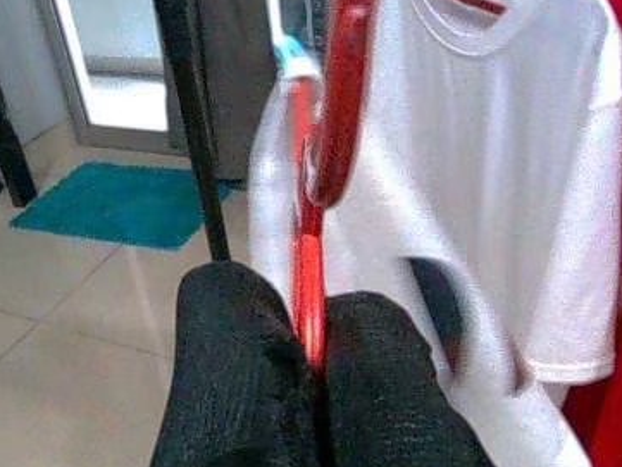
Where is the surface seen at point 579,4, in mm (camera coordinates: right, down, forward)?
(147, -126, 404)

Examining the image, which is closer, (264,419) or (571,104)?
(264,419)

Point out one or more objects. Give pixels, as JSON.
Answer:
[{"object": "red hanger", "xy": [342, 57]}]

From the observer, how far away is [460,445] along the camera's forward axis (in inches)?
2.66

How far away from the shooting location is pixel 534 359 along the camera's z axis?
485 millimetres

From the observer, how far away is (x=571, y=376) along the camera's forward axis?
476mm

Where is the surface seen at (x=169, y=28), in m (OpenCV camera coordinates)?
(-0.130, -0.188, 0.635)

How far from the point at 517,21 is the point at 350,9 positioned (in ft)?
1.363

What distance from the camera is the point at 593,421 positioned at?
21.12 inches

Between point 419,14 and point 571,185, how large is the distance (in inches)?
6.84

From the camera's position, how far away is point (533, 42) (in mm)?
441

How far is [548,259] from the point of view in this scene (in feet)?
1.515

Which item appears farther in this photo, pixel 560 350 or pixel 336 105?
pixel 560 350

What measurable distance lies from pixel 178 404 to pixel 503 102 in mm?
440

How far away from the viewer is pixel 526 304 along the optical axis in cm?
49.2

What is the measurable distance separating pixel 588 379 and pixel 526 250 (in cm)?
9.4

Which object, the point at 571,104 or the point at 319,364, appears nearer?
the point at 319,364

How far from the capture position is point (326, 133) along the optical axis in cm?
7.5
